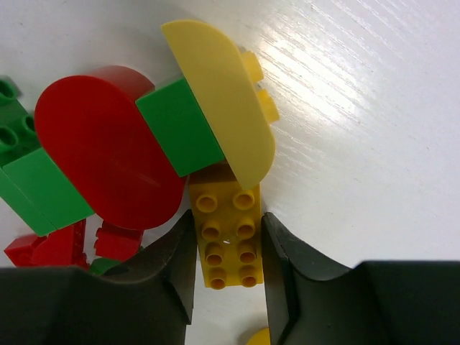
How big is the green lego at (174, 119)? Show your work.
Physical size ≈ 3.1 cm
Opposite edges: (159, 89), (199, 169)
Size in the image = √((199 - 159)² + (169 - 89)²) = 89 px
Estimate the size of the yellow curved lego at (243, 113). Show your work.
Physical size ≈ 5.4 cm
Opposite edges: (197, 21), (270, 166)
Size in the image = √((270 - 197)² + (166 - 21)²) = 162 px
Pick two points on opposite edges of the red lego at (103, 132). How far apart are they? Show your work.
Physical size ≈ 6.1 cm
Opposite edges: (84, 76), (136, 229)
Size in the image = √((136 - 84)² + (229 - 76)²) = 162 px
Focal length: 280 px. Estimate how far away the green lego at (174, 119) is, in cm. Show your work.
Distance = focal length × physical size / size in the image = 280 × 3.1 / 89 = 9.8 cm
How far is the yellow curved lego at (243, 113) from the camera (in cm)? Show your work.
Distance = focal length × physical size / size in the image = 280 × 5.4 / 162 = 9.3 cm
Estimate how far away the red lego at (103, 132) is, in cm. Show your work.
Distance = focal length × physical size / size in the image = 280 × 6.1 / 162 = 10.5 cm
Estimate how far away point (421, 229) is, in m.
0.161
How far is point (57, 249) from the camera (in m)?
0.139
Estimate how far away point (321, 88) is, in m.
0.123
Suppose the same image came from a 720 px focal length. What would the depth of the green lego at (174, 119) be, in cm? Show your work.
Distance = focal length × physical size / size in the image = 720 × 3.1 / 89 = 25.1 cm
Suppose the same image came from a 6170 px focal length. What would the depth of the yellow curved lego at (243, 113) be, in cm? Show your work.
Distance = focal length × physical size / size in the image = 6170 × 5.4 / 162 = 205.7 cm
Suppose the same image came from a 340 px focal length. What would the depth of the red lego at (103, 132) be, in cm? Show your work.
Distance = focal length × physical size / size in the image = 340 × 6.1 / 162 = 12.8 cm
